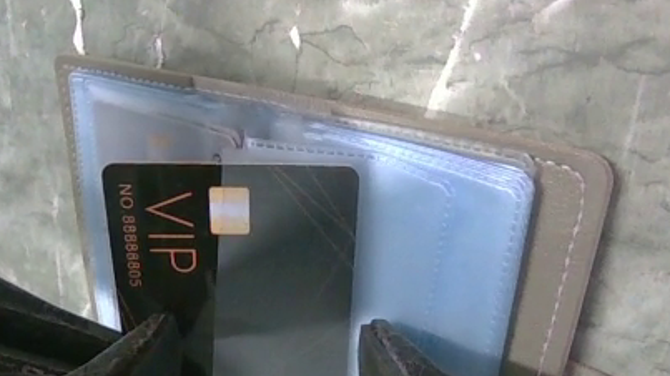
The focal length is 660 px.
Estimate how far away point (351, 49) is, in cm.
13.7
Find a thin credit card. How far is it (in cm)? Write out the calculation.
Position in the image: (236, 248)
Edges: (121, 313), (349, 317)
Apparent size = sqrt((349 - 121)^2 + (317 - 313)^2) = 228 px
True size ≈ 5.3 cm
Distance from the camera = focal length * true size / apparent size = 660 * 5.3 / 228 = 15.3 cm
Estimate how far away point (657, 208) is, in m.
0.109
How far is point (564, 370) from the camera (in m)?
0.129
